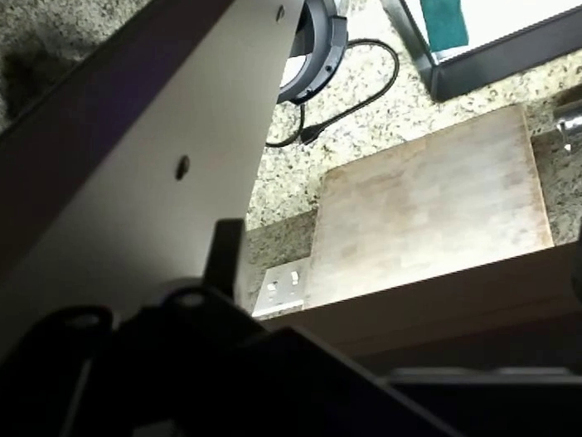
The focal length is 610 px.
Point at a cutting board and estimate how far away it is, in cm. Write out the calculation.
Pixel: (432, 206)
Edge pixels: (315, 232), (537, 175)
Apparent size = √((537 − 315)² + (232 − 175)²) = 229 px
Actual size ≈ 37.5 cm
Distance from the camera = focal length × actual size / apparent size = 610 × 37.5 / 229 = 99.9 cm
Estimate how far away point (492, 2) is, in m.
1.09
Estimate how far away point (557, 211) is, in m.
0.88
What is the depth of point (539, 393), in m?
0.09
